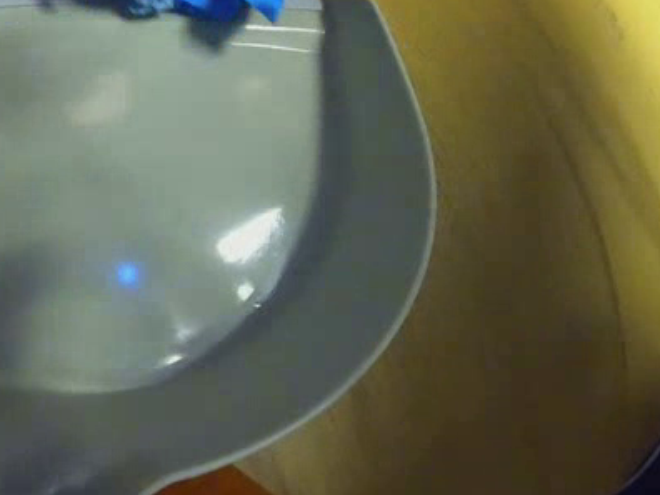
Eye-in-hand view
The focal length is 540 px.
Of pixel x=282, y=397 and pixel x=502, y=279, the more distant from the viewpoint is pixel x=502, y=279.
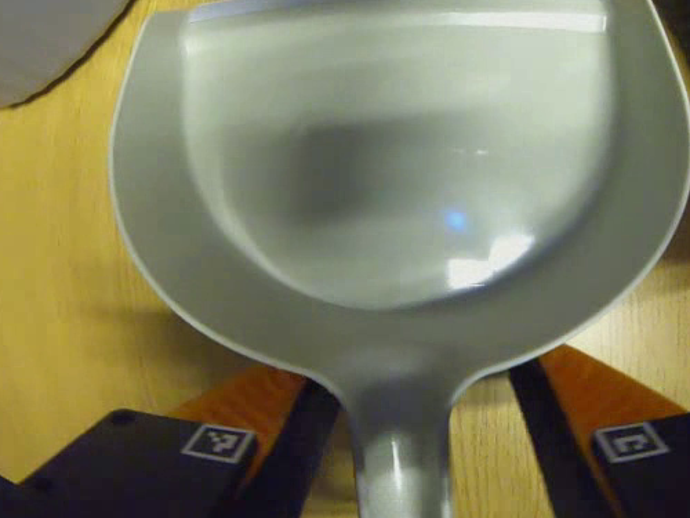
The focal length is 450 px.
Of pixel x=138, y=419 and pixel x=235, y=263, the more distant from the viewpoint is pixel x=235, y=263.
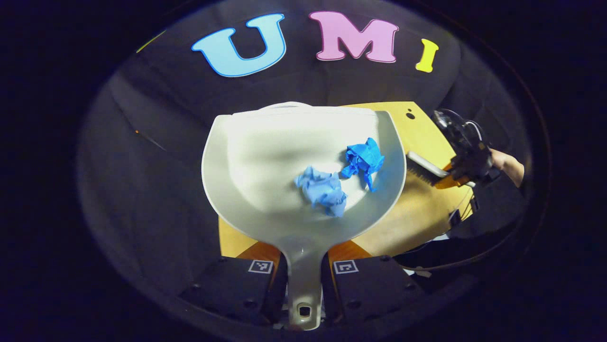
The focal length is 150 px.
Of pixel x=281, y=194 and pixel x=243, y=243, the more distant from the viewpoint is pixel x=243, y=243.
